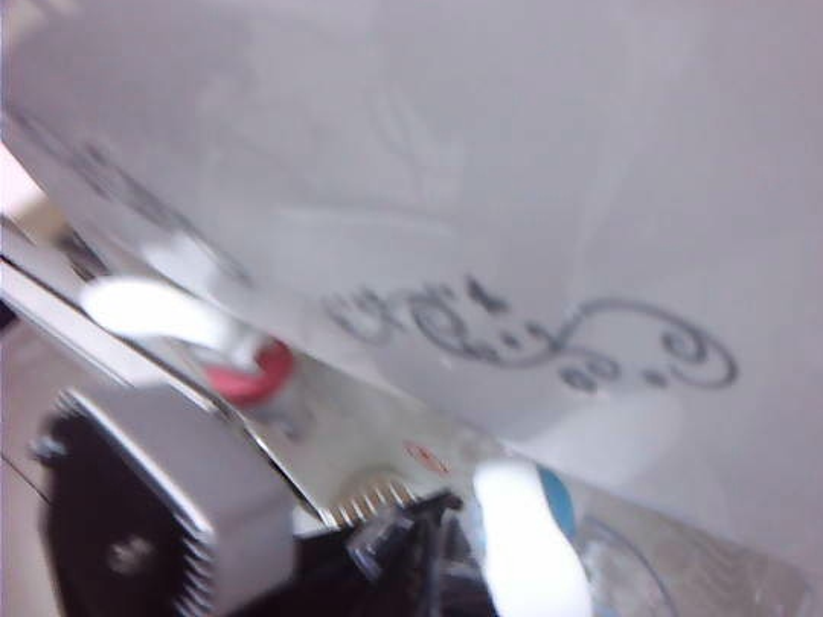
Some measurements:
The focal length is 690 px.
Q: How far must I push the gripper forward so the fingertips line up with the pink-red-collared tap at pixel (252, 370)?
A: 0.099 meters
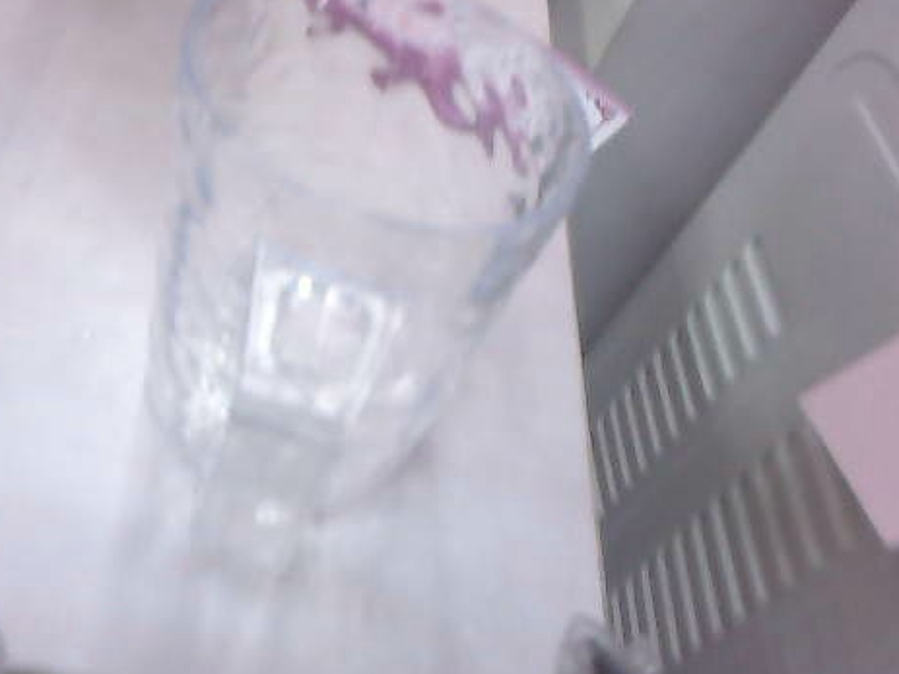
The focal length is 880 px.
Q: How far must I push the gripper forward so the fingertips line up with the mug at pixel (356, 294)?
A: 0.065 meters
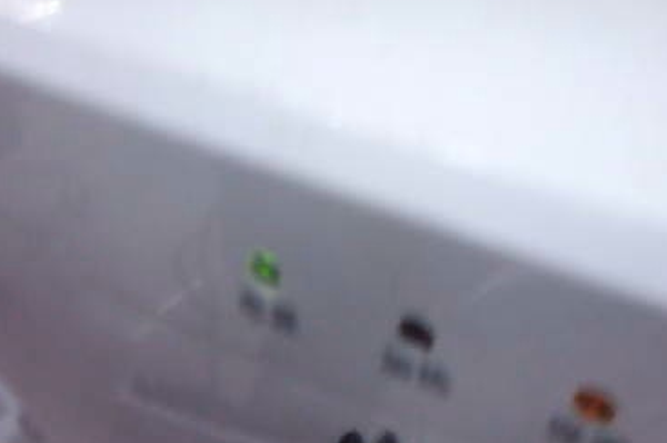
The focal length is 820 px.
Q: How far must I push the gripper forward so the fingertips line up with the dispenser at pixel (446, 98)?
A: 0.029 meters
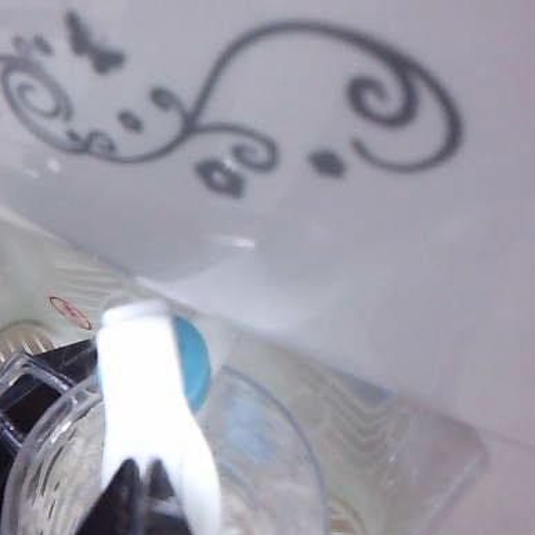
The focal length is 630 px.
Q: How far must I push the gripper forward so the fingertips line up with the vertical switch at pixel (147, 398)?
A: 0.013 meters
